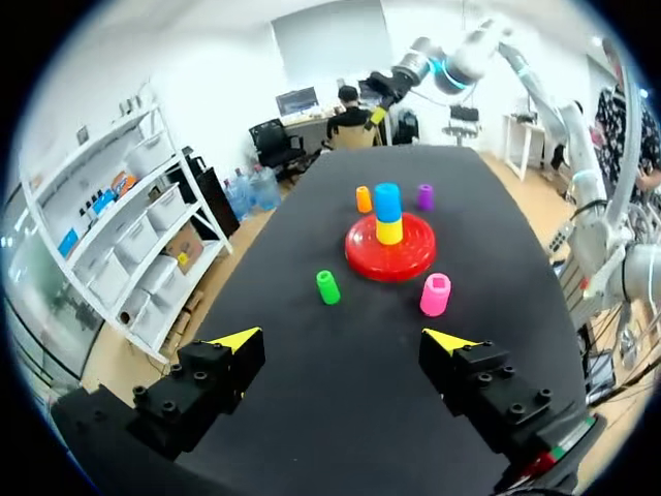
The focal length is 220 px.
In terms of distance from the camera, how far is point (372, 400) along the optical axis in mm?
221

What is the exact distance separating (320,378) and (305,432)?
80 mm

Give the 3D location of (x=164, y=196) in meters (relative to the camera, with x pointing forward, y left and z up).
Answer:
(1.050, 1.159, 0.367)

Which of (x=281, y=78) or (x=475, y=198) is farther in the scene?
(x=281, y=78)

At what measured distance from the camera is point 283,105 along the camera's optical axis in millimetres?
2608

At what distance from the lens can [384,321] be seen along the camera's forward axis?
302 mm

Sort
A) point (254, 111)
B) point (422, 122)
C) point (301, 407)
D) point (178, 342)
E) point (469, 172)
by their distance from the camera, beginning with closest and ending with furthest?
1. point (301, 407)
2. point (469, 172)
3. point (178, 342)
4. point (254, 111)
5. point (422, 122)

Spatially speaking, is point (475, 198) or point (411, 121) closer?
point (475, 198)

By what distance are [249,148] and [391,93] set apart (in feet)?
8.601

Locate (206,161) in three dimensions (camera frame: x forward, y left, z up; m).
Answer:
(1.847, 1.434, 0.967)

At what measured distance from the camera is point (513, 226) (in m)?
0.383

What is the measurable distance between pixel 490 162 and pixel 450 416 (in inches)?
129.00

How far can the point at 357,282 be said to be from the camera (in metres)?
0.367

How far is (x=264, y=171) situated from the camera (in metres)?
2.063

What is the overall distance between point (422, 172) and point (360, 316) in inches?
21.05

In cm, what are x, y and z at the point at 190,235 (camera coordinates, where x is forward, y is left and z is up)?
(142.5, 119.1, 13.9)

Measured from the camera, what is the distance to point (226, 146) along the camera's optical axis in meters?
2.081

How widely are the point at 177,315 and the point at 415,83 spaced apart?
1.756 meters

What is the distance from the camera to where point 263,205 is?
86.80 inches

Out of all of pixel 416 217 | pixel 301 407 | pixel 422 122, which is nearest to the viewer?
pixel 301 407

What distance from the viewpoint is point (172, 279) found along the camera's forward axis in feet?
3.777

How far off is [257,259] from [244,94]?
2.870 metres

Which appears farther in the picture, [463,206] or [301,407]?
[463,206]
